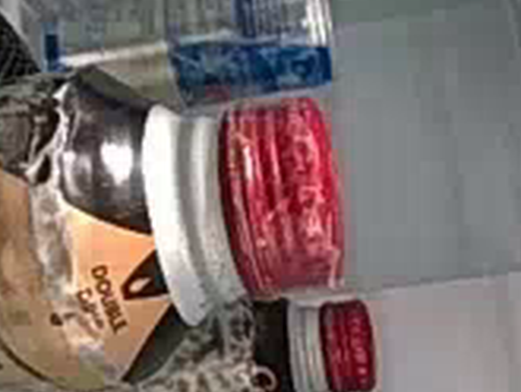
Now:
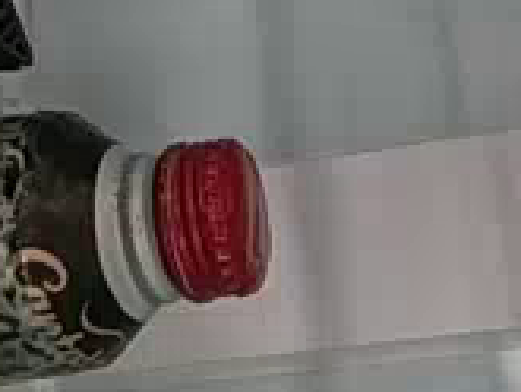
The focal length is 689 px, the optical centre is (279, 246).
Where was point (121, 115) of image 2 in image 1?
hidden
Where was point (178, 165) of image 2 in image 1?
[331, 316]
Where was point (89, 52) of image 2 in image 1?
hidden
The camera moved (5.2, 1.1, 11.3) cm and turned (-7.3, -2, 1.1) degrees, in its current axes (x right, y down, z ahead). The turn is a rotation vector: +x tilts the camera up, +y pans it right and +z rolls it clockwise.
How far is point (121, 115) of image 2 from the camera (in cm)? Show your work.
In image 1: hidden, so can't triangulate
Depth by eye ≈ 33.3 cm
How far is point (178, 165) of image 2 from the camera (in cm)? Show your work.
In image 1: (331, 316)
Lens distortion: small
With the camera's turn undone = (331, 316) rotated by (7.3, 2, -1.1) degrees = (355, 227)
Parallax in x = 355 - 178 = 177 px
Pixels from centre = 355 - 279 = 76 px
Depth = (focal length · move right - pixels from centre · move ahead) / parallax = (689 · 5.2 - 76 · 11.3) / 177 = (3582.8 - 858.8) / 177 = 2724 / 177 = 15.4 cm
